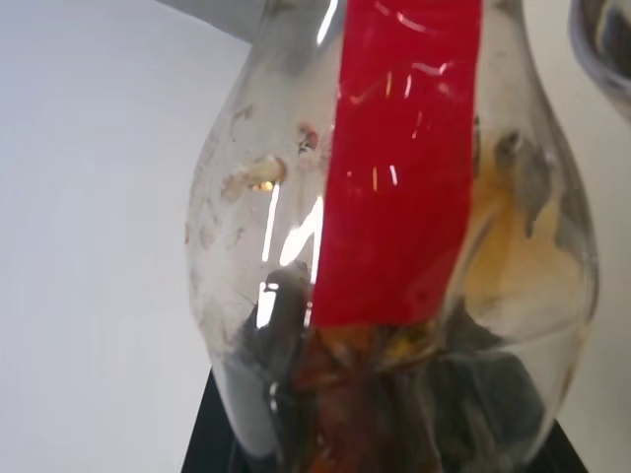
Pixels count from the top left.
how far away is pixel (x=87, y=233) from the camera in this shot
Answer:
40.6cm
